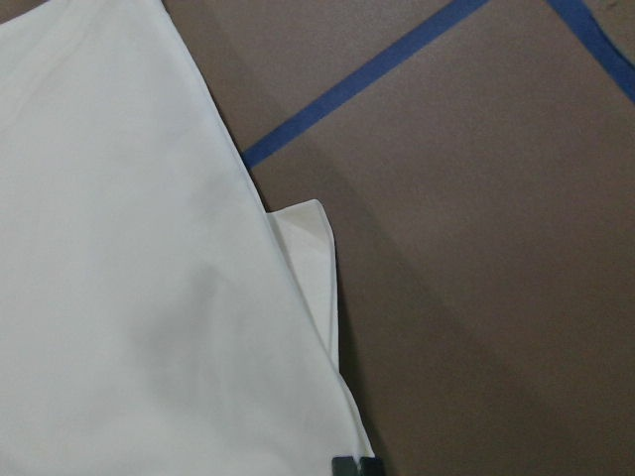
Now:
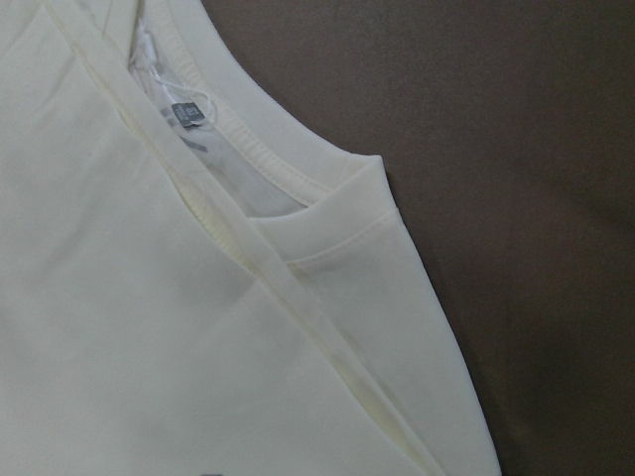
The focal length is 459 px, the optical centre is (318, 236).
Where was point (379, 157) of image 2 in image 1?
out of view
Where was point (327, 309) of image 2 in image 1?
out of view
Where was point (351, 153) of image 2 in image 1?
out of view
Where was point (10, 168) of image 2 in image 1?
out of view
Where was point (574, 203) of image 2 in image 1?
out of view
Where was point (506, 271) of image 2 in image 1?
out of view
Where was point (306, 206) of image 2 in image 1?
out of view
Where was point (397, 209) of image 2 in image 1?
out of view
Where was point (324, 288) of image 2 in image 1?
out of view
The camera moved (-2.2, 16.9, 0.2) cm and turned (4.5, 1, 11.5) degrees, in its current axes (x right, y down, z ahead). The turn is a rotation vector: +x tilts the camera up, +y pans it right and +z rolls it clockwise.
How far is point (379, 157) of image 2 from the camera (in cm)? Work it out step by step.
Same point in image 1: out of view, so can't triangulate
Depth ≈ 18.5 cm
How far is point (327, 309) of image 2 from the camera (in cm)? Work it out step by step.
Same point in image 1: out of view, so can't triangulate
Depth ≈ 18.3 cm
